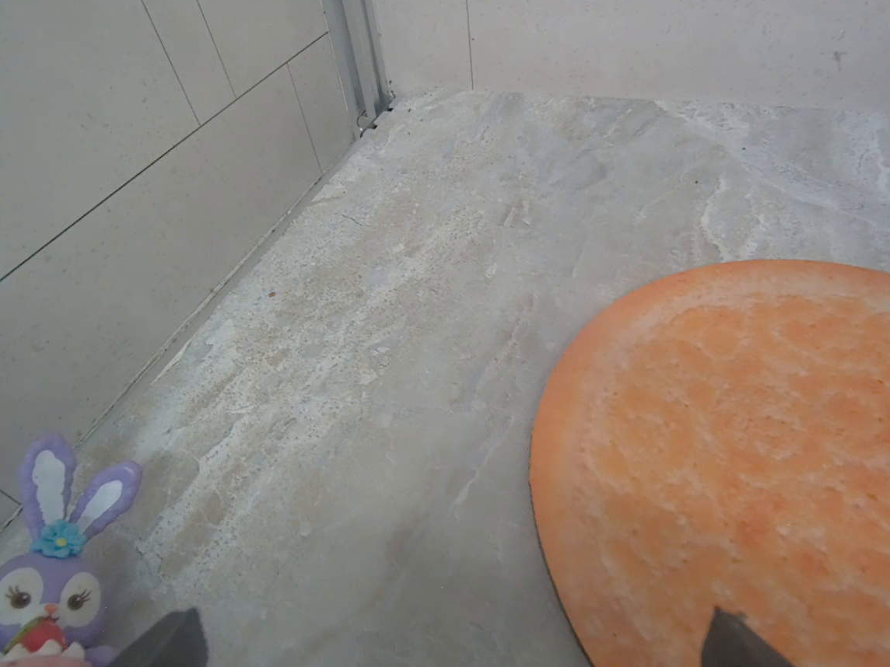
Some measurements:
Question: In this image, is the orange coaster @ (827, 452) less than 33 centimetres from the tips of the fingers?
Answer: Yes.

Question: Before grasping the purple bunny figurine, what lateral and vertical alignment move is needed? (in cm) A rough figure will do. Say it as you would aloud.
Answer: Left: eleven centimetres, then down: four centimetres.

Question: What is the distance between the camera and the purple bunny figurine? (in cm) A rough figure will do. Say it as you would aloud.
Answer: Thirteen centimetres.

